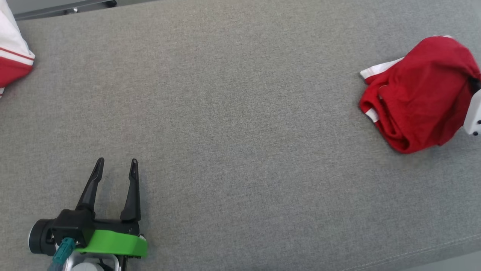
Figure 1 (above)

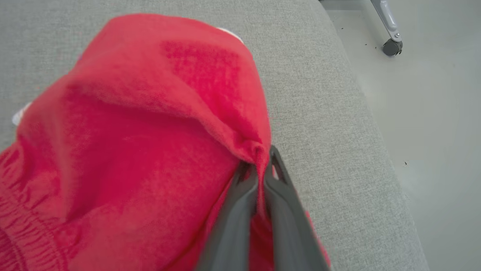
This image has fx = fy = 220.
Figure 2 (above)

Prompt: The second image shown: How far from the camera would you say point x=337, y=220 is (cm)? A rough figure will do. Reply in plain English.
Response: Roughly 17 cm from the viewpoint.

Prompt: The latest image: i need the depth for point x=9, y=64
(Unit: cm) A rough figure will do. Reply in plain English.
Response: Estimated at 16 cm.

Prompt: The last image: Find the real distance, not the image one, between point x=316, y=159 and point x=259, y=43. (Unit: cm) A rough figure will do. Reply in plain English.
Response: I'd say 12 cm.

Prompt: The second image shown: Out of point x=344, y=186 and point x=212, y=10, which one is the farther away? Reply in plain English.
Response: It would be point x=212, y=10.

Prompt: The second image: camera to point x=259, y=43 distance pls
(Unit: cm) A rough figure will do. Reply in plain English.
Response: Approximately 22 cm.

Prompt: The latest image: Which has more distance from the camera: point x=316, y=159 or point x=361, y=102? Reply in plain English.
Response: Point x=361, y=102 is further away.

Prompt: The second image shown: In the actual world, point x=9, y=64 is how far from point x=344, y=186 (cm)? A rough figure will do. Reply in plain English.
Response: About 28 cm apart.

